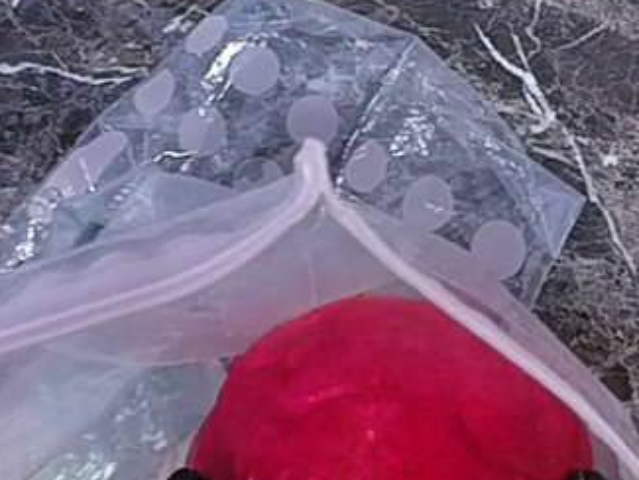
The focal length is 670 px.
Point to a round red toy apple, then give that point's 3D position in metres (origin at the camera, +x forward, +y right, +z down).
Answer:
(394, 459), at (0.086, 0.009, 0.029)

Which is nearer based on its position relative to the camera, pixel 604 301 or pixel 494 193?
pixel 604 301

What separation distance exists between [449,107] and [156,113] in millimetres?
166

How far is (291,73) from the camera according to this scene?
371mm

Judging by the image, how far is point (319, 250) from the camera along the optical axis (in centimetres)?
32.6

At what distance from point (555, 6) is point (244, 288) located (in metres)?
0.245

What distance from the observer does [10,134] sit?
396mm

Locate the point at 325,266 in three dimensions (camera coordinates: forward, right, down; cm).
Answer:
(32.3, 0.3, 1.3)

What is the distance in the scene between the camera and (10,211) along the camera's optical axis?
1.215 ft

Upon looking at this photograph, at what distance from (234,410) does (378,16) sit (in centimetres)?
33.0

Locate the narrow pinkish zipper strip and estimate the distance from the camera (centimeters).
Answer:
[107, 288], 32.2 centimeters

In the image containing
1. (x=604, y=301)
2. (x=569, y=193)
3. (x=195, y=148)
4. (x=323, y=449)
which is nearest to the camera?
(x=323, y=449)

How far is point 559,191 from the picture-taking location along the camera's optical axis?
0.320 meters

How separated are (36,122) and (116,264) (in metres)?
0.131

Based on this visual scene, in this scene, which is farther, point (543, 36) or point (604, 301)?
point (543, 36)

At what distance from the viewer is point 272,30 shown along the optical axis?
1.277 feet

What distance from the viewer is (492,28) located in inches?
14.54

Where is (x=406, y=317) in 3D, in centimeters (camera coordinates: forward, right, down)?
(10.7, 1.4, 1.2)

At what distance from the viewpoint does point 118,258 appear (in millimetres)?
333
